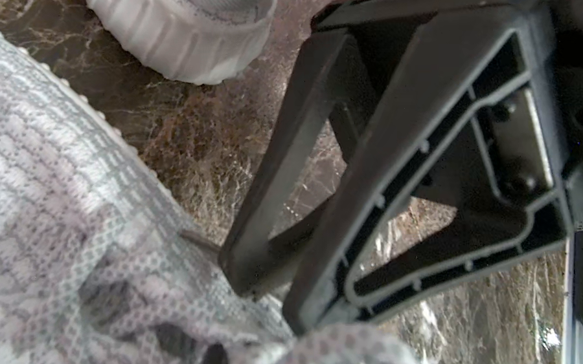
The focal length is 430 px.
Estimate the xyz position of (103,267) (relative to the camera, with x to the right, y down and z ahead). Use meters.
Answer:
(-0.047, 0.020, 0.107)

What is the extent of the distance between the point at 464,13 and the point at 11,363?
0.125 meters

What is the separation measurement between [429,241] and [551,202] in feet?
0.098

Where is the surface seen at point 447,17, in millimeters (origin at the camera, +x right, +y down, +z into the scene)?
(36, -37, 103)

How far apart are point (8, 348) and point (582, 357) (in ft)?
1.337

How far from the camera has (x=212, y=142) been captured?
192 mm

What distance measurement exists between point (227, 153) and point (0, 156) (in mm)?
104

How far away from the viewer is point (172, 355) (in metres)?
0.106

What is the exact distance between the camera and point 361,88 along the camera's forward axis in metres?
0.135

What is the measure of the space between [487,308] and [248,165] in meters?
0.197

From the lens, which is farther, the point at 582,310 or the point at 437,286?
the point at 582,310

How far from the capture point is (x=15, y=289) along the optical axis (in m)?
0.097

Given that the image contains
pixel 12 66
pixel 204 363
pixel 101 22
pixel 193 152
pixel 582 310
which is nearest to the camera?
pixel 204 363

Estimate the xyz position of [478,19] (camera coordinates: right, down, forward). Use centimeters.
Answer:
(4.0, -3.4, 9.8)

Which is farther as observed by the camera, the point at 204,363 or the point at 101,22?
the point at 101,22

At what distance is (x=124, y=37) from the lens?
0.525ft

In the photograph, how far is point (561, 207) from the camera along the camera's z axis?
0.117 meters

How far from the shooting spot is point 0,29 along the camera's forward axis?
0.458 ft

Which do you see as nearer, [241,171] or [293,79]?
[293,79]

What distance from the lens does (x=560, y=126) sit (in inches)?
4.42

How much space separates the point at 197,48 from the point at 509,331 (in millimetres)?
276

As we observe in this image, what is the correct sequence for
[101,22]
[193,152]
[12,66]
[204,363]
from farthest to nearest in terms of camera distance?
[193,152] > [101,22] > [12,66] > [204,363]

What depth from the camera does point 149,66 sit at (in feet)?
0.555
